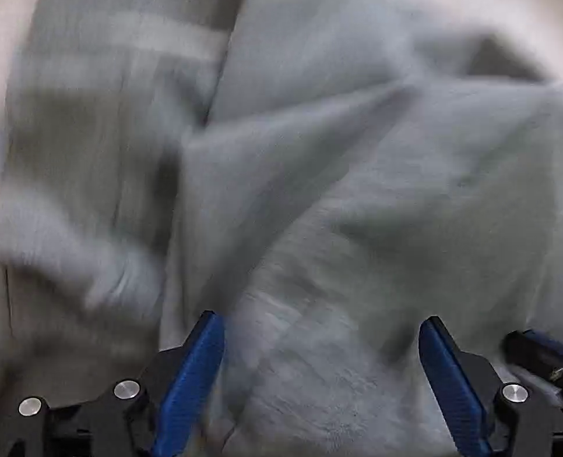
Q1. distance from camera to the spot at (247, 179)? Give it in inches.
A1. 4.4 in.

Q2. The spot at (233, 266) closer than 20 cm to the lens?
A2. Yes.

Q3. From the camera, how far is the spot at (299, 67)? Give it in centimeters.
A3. 12.1 cm.

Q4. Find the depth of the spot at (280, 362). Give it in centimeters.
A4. 11.2 cm.

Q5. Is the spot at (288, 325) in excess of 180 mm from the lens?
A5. No.

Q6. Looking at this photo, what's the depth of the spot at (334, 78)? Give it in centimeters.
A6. 12.3 cm.

